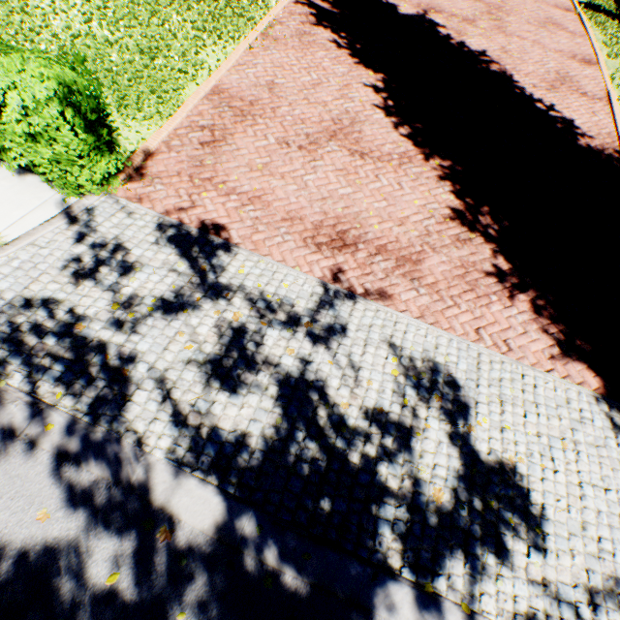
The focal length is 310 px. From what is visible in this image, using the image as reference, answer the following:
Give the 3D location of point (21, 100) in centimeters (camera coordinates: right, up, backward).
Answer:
(-364, 265, -392)

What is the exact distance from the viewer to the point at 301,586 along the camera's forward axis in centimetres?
310

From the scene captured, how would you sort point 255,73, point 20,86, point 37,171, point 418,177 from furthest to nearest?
point 255,73
point 418,177
point 37,171
point 20,86

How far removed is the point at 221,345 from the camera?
166 inches

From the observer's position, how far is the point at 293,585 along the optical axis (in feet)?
10.1

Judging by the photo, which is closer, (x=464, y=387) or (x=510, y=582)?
(x=510, y=582)

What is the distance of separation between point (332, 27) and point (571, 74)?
751 centimetres

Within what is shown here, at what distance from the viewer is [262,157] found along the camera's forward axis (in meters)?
6.28

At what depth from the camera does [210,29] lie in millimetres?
8000

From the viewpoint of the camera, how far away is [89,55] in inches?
269

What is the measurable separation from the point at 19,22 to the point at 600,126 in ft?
47.7

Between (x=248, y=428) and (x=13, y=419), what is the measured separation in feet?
8.43

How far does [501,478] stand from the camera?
154 inches

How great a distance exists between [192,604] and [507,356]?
16.9ft

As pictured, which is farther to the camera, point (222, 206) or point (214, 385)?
point (222, 206)

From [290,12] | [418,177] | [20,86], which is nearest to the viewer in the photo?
[20,86]

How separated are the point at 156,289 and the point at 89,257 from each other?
115 centimetres

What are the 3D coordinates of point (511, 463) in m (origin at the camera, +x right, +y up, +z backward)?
(2.62, -2.00, -4.04)

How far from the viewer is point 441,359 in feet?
15.5

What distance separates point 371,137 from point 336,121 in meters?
0.88

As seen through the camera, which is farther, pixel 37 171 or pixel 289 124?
pixel 289 124

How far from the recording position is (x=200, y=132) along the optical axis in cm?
638

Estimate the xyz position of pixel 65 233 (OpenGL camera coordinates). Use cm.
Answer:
(-375, 117, -476)
